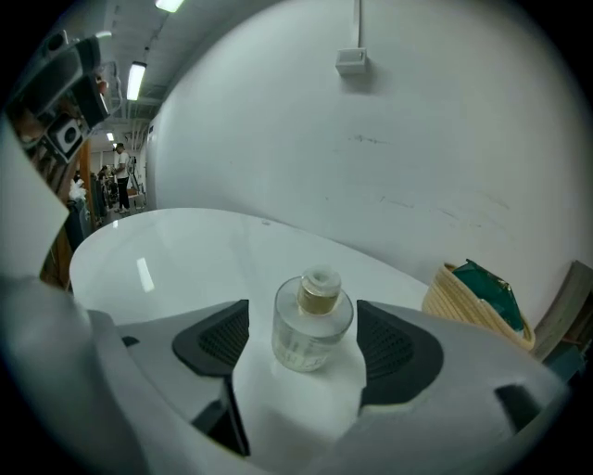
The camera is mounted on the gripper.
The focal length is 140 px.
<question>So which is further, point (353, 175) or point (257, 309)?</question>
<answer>Point (353, 175).</answer>
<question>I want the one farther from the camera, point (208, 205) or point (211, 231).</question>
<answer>Point (208, 205).</answer>
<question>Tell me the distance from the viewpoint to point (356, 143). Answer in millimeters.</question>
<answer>336 millimeters.</answer>
